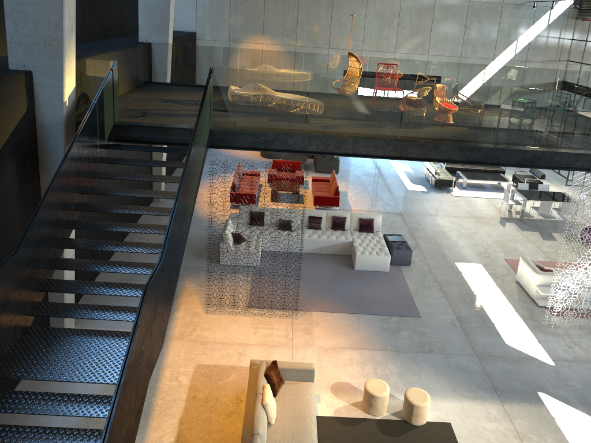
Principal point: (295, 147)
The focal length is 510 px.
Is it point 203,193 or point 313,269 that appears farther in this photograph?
point 203,193

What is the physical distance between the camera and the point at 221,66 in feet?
98.5

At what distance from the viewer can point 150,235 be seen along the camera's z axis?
13.5m

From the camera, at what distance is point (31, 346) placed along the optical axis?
611cm

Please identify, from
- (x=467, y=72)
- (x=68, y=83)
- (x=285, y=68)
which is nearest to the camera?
(x=68, y=83)

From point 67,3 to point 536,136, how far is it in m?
9.49

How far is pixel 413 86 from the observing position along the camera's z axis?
22578 mm

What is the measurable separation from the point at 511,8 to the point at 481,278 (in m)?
13.2

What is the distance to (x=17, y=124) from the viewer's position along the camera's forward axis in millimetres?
7532

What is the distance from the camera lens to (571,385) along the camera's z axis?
8911mm

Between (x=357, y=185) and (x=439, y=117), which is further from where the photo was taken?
(x=357, y=185)

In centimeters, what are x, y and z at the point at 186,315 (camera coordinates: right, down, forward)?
(-218, 336, 1015)

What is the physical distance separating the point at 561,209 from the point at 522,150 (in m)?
7.81

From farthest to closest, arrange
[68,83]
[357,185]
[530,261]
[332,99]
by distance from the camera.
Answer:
[357,185] → [332,99] → [530,261] → [68,83]

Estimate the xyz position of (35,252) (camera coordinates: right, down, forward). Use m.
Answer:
(-3.34, 1.35, 6.51)

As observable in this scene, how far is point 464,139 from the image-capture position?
11.3 meters

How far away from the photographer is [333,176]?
16.8m

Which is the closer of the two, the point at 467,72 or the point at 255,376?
the point at 255,376

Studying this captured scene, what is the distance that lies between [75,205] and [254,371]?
375 cm

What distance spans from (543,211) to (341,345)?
9.42 metres

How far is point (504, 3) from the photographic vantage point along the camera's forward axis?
2092 centimetres

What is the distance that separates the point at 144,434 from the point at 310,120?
9678 millimetres

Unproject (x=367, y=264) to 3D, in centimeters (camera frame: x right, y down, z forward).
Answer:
(175, 285, 1232)
